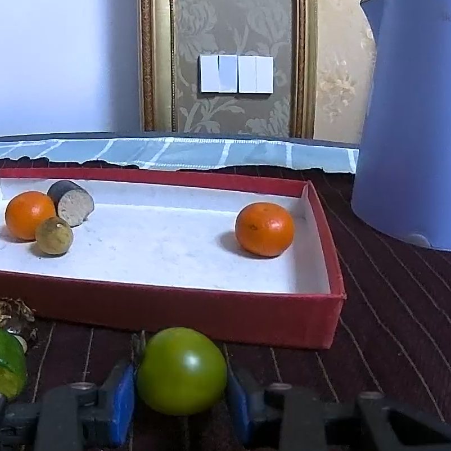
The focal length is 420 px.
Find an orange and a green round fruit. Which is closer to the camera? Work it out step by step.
Orange: at (264, 227), depth ≈ 28.7 cm
Green round fruit: at (182, 371), depth ≈ 12.9 cm
Depths: 12.9 < 28.7
Closer to the camera: green round fruit
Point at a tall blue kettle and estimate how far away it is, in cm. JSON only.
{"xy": [435, 171], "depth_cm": 29.7}
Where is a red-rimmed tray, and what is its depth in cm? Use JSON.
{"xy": [157, 257], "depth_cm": 30.1}
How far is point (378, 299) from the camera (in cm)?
25.2
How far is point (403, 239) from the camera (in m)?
0.330
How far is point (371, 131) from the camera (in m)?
0.348
